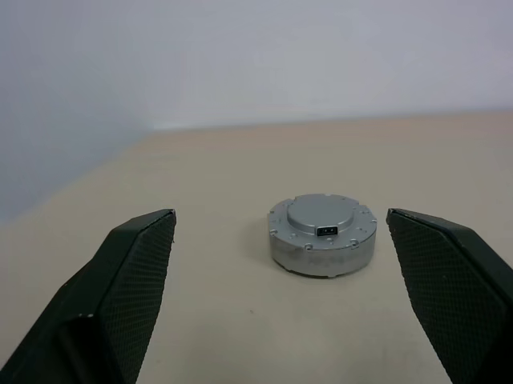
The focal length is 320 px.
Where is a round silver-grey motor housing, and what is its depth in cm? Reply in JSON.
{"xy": [321, 234], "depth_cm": 22.9}
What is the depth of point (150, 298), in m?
0.077
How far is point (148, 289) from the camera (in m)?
0.077
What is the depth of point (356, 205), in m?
0.259
